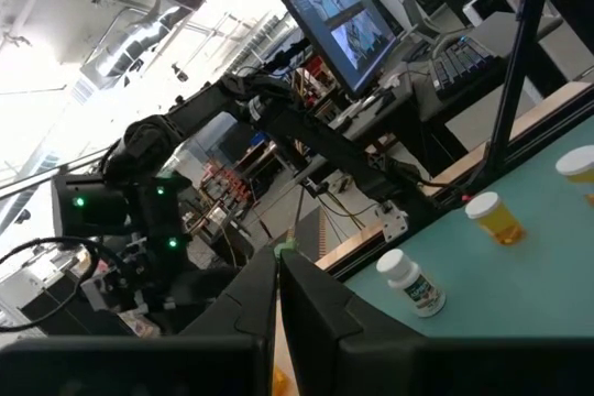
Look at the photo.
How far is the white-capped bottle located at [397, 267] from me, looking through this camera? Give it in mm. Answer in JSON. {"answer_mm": 483}
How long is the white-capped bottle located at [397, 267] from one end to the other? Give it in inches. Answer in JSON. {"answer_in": 4.0}
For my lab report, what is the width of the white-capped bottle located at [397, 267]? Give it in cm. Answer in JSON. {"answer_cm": 4.0}
